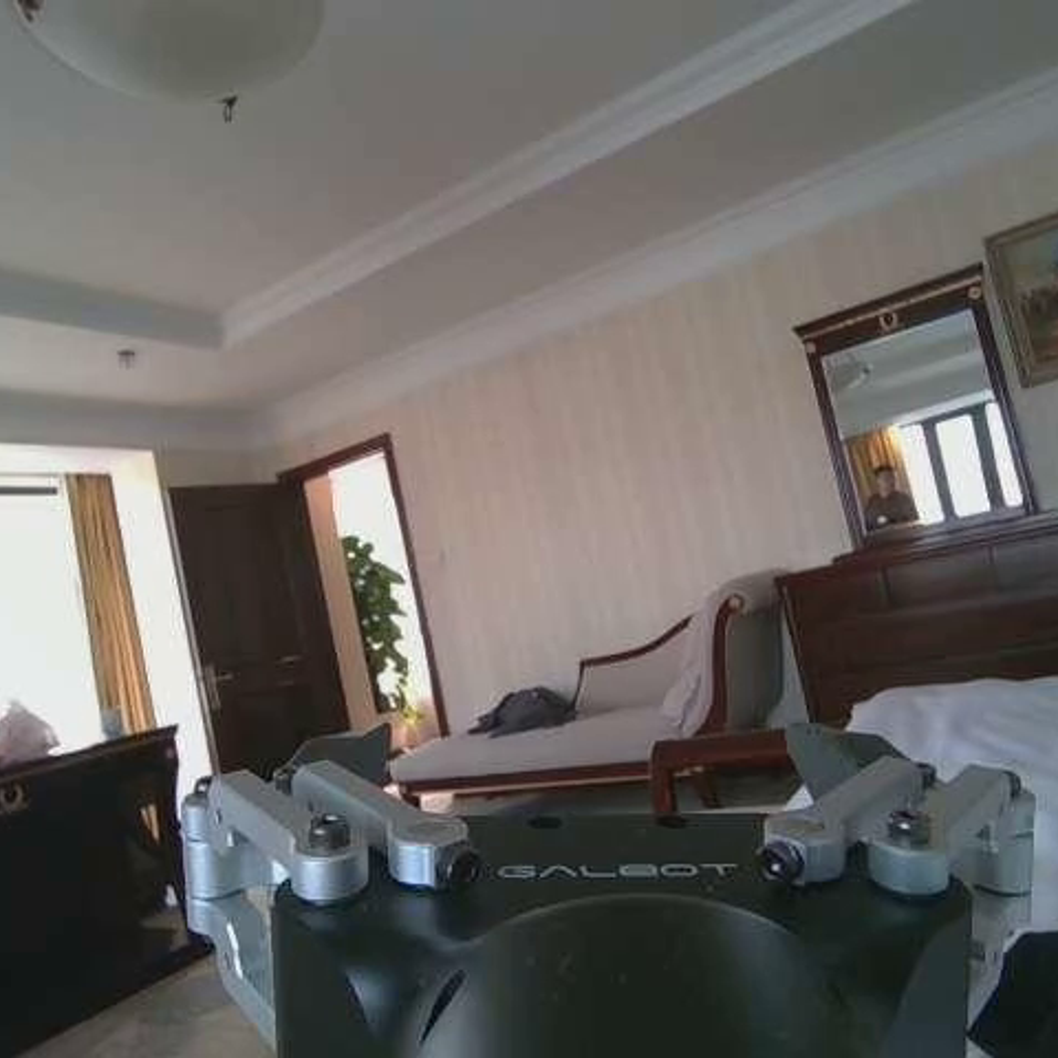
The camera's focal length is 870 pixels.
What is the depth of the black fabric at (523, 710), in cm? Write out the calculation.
Actual size ~ 46.6 cm
Edge pixels: (479, 718), (570, 702)
Apparent size = sqrt((570 - 479)**2 + (718 - 702)**2) = 92 px
Depth = focal length * actual size / apparent size = 870 * 46.6 / 92 = 440.7 cm
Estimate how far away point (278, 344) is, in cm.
425.7
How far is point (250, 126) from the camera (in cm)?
266.9
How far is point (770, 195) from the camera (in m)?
3.701
